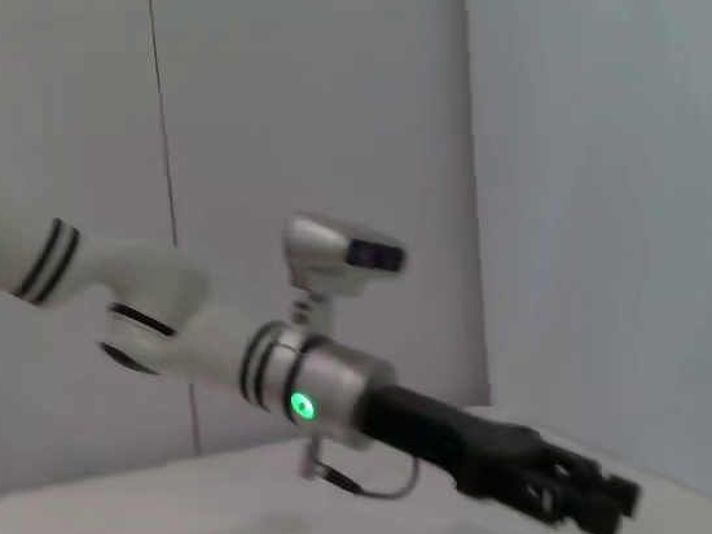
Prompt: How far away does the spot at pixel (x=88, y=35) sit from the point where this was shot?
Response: 31.2 in

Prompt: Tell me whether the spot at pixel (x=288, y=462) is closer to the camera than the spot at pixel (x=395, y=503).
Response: no

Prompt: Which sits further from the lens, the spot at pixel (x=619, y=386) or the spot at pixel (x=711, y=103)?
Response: the spot at pixel (x=619, y=386)

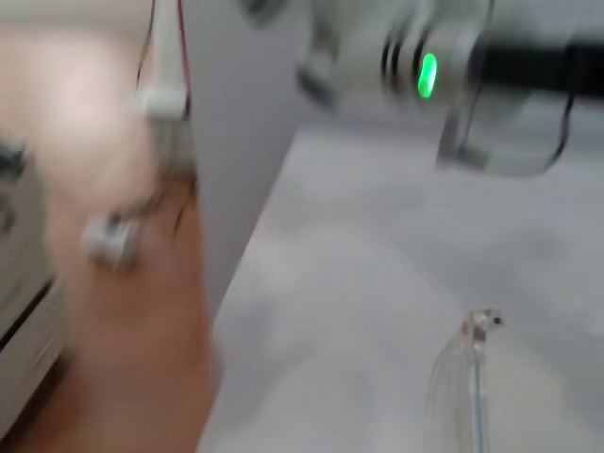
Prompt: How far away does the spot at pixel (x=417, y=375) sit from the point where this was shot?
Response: 15.6 in

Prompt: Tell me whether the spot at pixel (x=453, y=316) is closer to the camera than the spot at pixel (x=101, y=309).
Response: yes

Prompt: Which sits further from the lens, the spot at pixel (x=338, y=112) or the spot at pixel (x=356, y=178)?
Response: the spot at pixel (x=338, y=112)

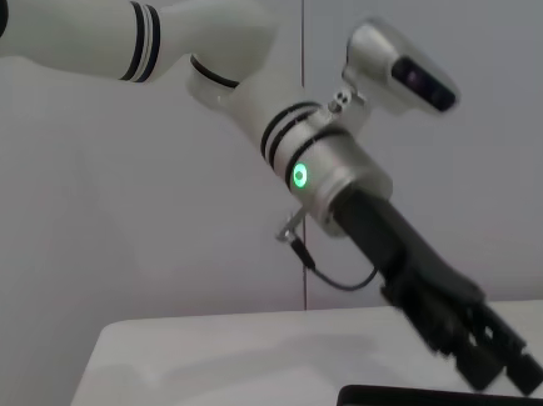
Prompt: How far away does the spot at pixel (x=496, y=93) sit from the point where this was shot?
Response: 33.0 in

